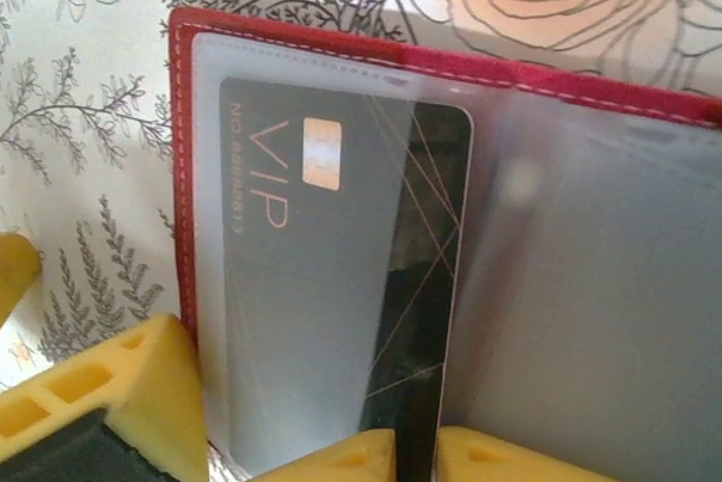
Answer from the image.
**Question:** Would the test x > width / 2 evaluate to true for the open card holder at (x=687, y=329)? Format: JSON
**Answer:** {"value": "yes"}

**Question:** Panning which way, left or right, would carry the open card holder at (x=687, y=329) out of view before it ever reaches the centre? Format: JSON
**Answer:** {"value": "left"}

